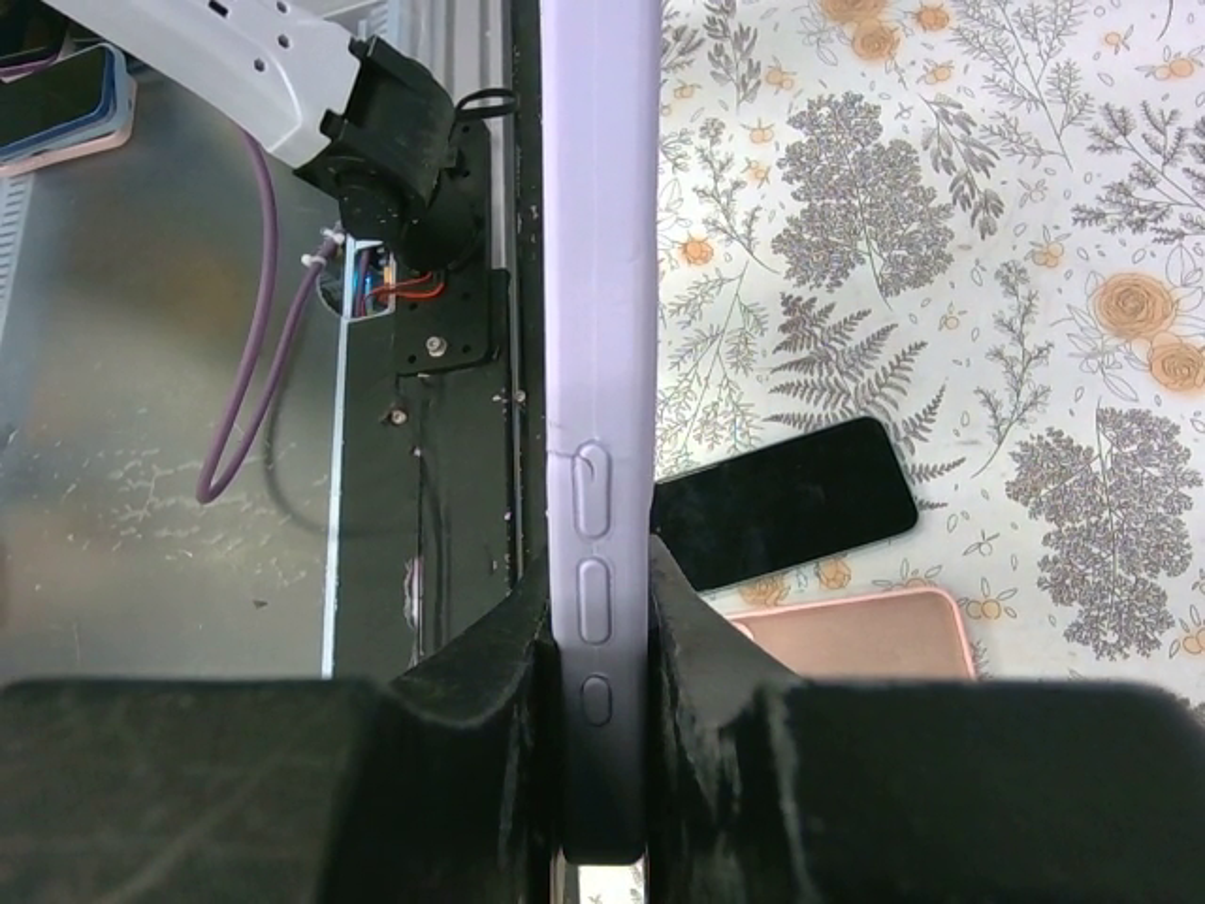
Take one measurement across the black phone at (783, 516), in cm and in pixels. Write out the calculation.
Actual span ≈ 6.8 cm
Endpoints: (762, 448), (799, 563)
Span in pixels = √((799 − 762)² + (563 − 448)²) = 121 px
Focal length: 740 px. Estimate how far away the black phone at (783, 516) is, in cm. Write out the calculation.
Distance = focal length × actual span ÷ span in pixels = 740 × 6.8 ÷ 121 = 41.6 cm
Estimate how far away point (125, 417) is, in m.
0.566
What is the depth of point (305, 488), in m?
0.504
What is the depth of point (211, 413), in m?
0.545
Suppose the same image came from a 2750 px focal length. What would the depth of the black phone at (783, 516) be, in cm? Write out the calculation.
Distance = focal length × actual span ÷ span in pixels = 2750 × 6.8 ÷ 121 = 154.5 cm
